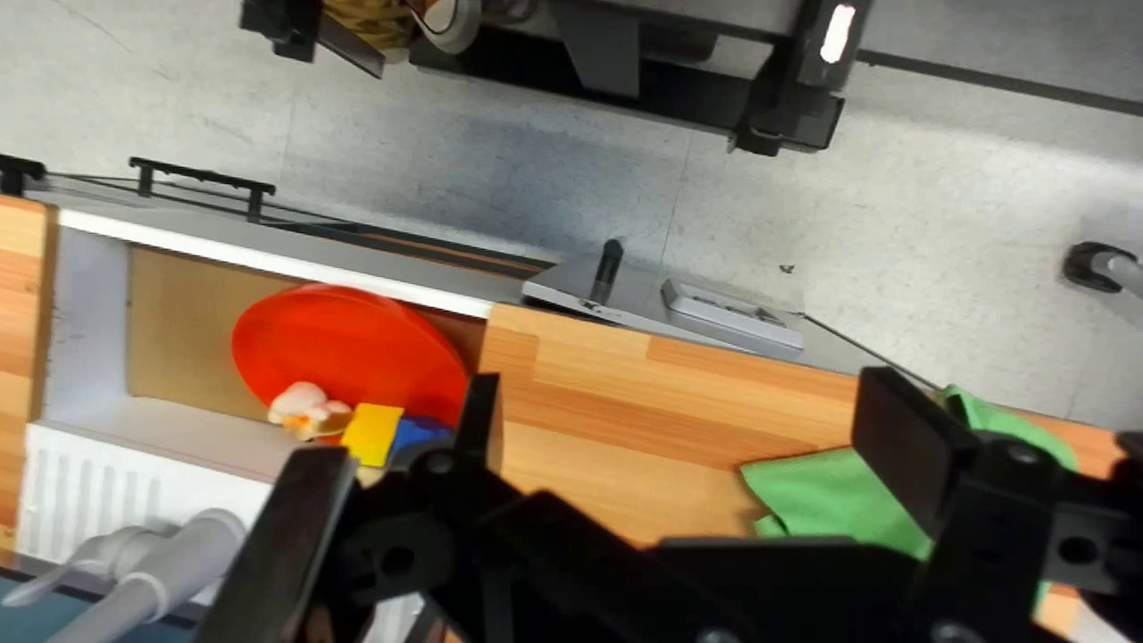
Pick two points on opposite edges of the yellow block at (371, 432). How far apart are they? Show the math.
Real size ≈ 4.0 cm
Edges: (349, 423), (393, 441)
Size in the image = √((393 − 349)² + (441 − 423)²) = 48 px
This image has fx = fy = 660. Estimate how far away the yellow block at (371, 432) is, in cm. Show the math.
Depth = focal length × real size ÷ size in the image = 660 × 4.0 ÷ 48 = 55.0 cm
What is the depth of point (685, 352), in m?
0.42
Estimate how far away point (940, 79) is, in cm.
90.8
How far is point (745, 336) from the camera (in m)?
0.50
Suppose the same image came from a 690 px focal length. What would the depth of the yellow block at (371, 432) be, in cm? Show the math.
Depth = focal length × real size ÷ size in the image = 690 × 4.0 ÷ 48 = 57.5 cm
